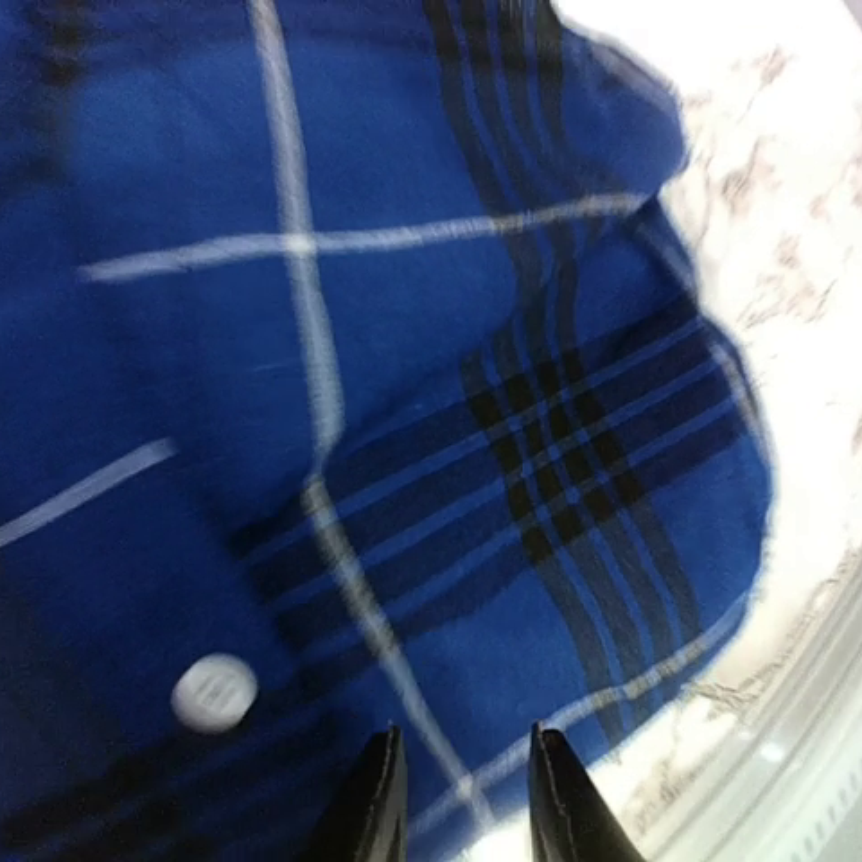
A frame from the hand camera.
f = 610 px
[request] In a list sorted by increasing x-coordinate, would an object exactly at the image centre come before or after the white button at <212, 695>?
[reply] After
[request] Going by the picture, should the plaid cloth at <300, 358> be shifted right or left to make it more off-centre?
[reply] Left
